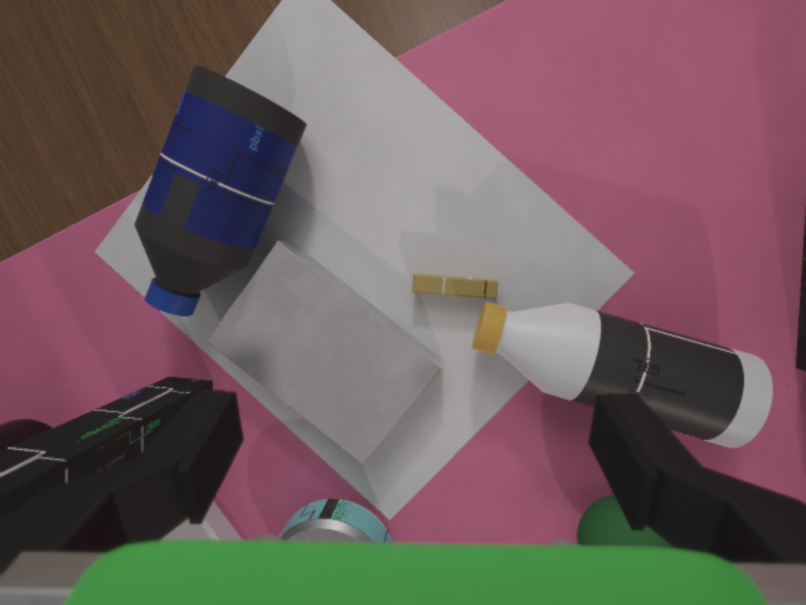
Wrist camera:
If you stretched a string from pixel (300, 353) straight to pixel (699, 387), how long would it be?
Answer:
231 mm.
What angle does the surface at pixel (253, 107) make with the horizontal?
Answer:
31°.
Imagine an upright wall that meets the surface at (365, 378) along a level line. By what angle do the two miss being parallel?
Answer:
90°.
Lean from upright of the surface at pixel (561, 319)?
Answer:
36°.
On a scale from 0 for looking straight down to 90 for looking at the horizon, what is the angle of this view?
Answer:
9°.
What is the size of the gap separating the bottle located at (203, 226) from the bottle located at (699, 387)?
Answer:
145 mm.
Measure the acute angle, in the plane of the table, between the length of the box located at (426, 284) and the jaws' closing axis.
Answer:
4°.
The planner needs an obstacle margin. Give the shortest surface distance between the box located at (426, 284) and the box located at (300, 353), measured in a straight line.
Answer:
25 mm.
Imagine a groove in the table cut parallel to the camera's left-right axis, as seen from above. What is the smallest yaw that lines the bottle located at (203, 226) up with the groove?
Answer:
64°.
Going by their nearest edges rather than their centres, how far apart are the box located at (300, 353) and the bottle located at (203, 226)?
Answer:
6 mm.
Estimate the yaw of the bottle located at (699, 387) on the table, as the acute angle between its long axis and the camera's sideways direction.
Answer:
15°.
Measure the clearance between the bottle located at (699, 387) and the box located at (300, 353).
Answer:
23 mm.
